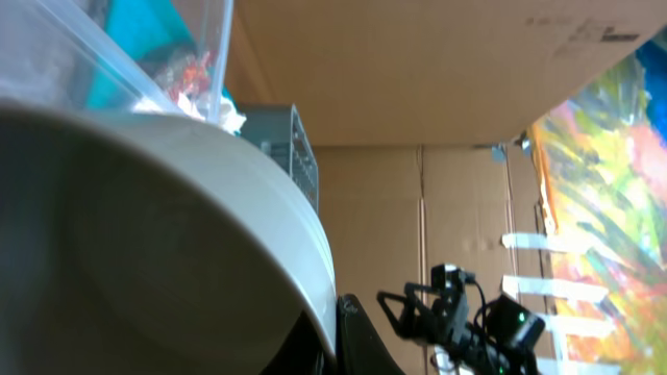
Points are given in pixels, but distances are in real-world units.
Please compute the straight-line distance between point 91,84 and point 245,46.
0.434 m
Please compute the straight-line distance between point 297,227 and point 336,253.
1.092 m
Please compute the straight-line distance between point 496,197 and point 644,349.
0.639 m
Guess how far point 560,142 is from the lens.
1.230 m
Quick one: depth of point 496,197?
1.188 m
